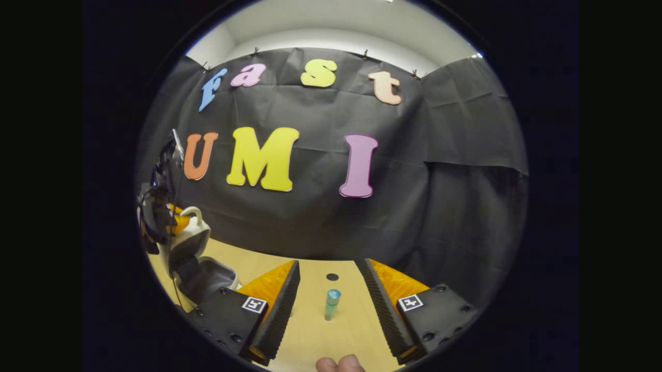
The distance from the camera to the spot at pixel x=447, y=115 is 68.8 centimeters.
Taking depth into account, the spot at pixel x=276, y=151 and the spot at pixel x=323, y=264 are 66.9 centimeters apart.
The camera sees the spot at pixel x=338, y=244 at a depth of 84.1 centimeters.
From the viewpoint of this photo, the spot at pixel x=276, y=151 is 75.9 centimeters away.
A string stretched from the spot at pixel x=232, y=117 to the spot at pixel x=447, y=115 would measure 123.2 centimeters.
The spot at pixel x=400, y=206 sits 86.9 centimeters from the camera.
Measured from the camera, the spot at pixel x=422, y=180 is 86.8 centimeters away.
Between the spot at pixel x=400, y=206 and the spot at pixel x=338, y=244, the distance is 40.4 centimeters.
